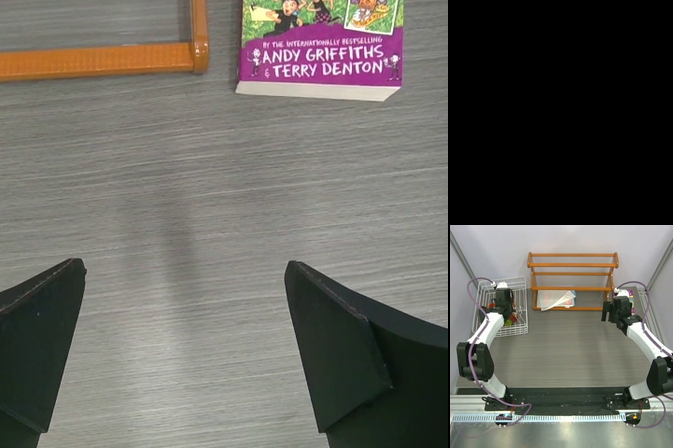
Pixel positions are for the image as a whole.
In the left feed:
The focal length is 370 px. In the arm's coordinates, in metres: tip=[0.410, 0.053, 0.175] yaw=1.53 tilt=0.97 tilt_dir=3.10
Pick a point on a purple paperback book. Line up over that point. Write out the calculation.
Purple paperback book: pixel (323, 47)
Where the gripper would land: (186, 263)
Error right in the picture ≈ 0.108 m
Error up in the picture ≈ 0.172 m
Picture right, in the arm's axes = (cos(yaw), sin(yaw)) = (cos(1.53), sin(1.53)) = (0.041, 0.999)
Picture up, in the arm's axes = (-sin(yaw), cos(yaw)) = (-0.999, 0.041)
Move = error right · picture right + error up · picture up = 0.108 · (0.041, 0.999) + 0.172 · (-0.999, 0.041) = (-0.167, 0.115) m
Target = tip + move = (0.410, 0.053) + (-0.167, 0.115) = (0.243, 0.168) m
Length of the move = √((-0.167)² + 0.115²) = 0.203 m
Already lined up (within 0.02 m)? 0.203 ≥ 0.02, so no
